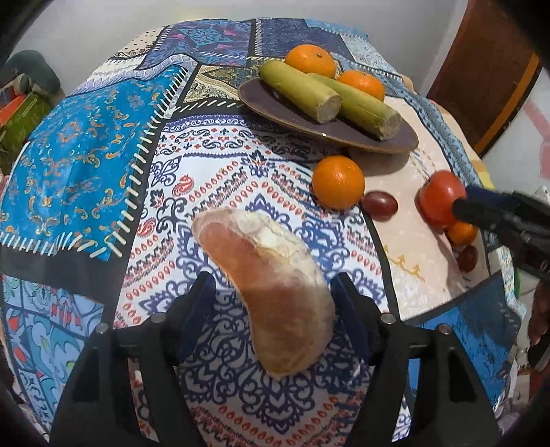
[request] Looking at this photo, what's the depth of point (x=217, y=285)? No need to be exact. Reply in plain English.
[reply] From the lens, point (x=217, y=285) is about 11cm away.
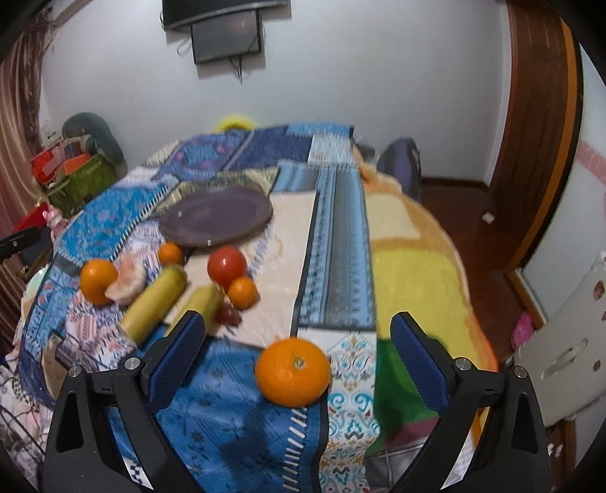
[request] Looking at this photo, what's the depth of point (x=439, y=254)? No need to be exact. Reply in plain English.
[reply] From the lens, point (x=439, y=254) is about 32cm away.
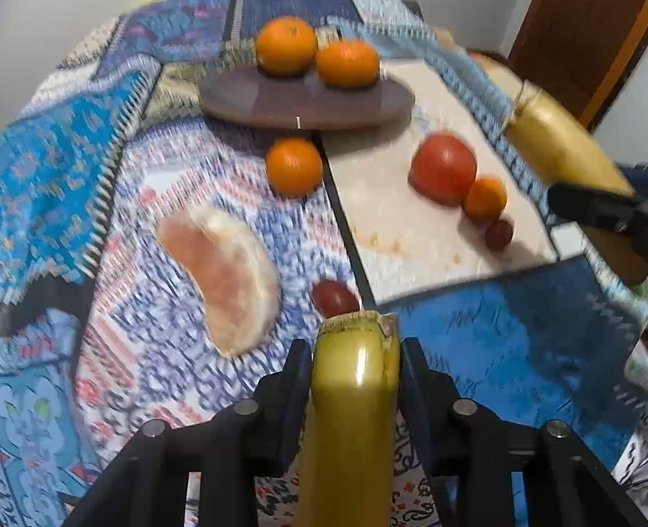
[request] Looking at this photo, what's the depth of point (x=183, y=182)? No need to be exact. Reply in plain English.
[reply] From the lens, point (x=183, y=182) is about 21cm away.
